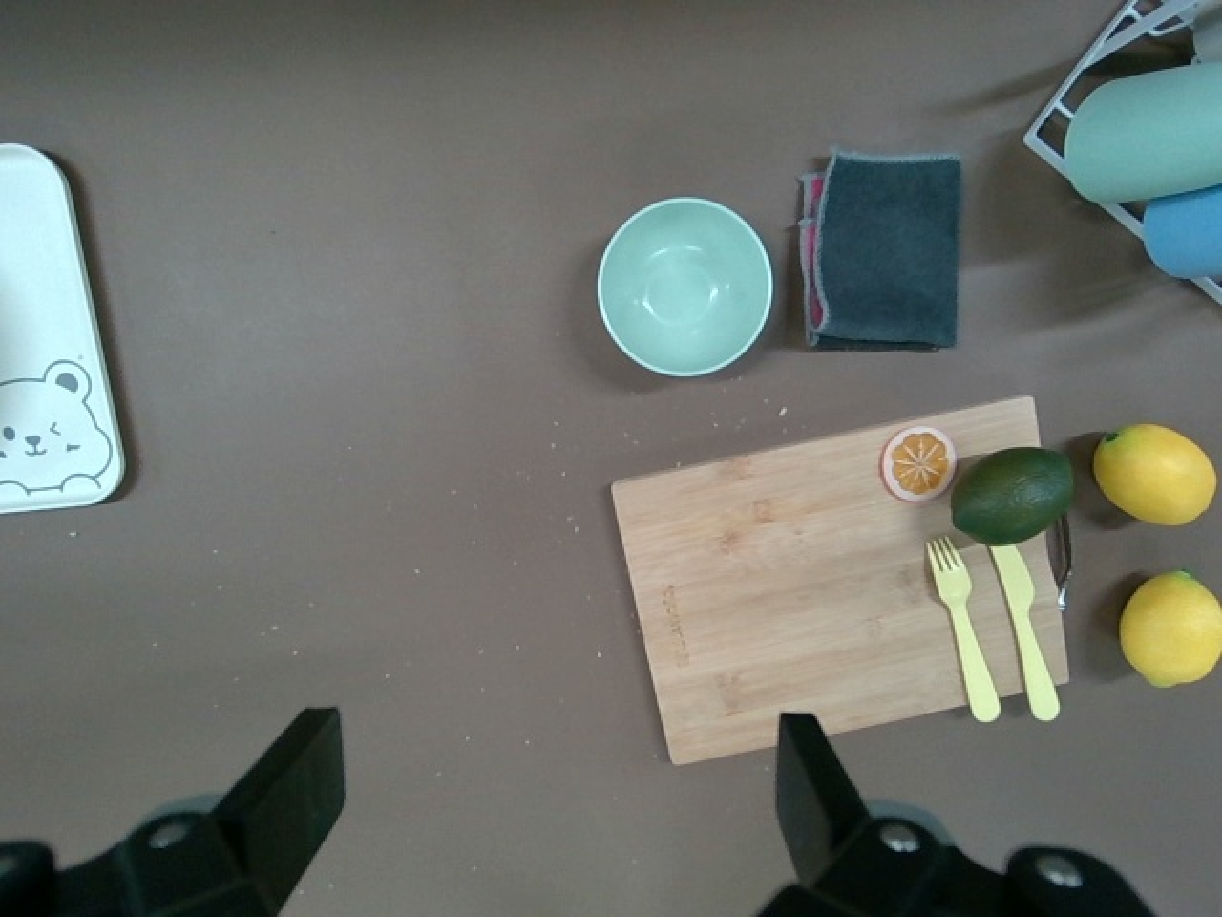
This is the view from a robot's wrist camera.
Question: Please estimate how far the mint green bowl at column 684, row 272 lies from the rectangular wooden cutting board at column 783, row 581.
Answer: 24.8 cm

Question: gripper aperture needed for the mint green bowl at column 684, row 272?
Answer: 12.0 cm

